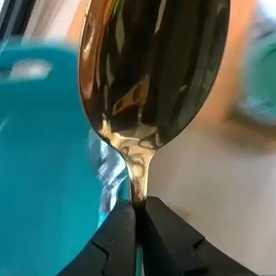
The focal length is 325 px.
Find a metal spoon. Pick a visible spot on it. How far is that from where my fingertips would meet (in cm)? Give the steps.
Where the fingertips would meet: at (132, 212), depth ≈ 11.0 cm
Metal spoon: at (155, 58), depth ≈ 9.4 cm
Forward = object depth - fingertip depth = 9.4 - 11.0 = -1.6 cm
Right of the fingertips ≈ 0.5 cm
Down from the fingertips ≈ -4.7 cm
Distance = √(forward² + right² + down²) = √((-1.6)² + 0.5² + (-4.7)²) = 5.0 cm
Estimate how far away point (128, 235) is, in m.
0.077
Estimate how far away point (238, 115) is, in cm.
25.9
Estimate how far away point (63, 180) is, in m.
0.284
